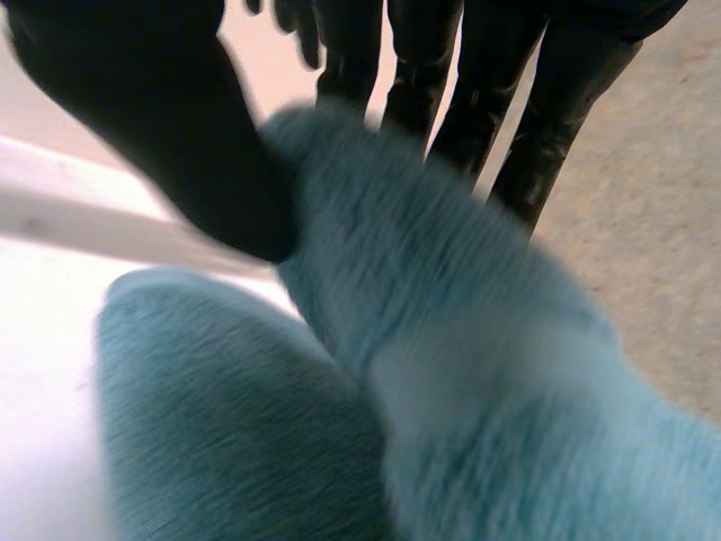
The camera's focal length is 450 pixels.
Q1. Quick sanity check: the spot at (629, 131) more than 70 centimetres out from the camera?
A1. No.

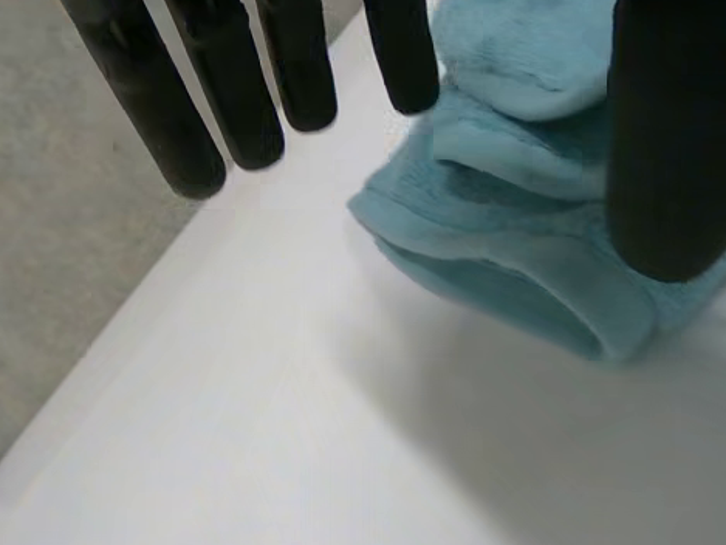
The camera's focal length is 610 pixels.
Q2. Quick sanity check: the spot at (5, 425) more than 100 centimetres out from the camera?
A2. No.

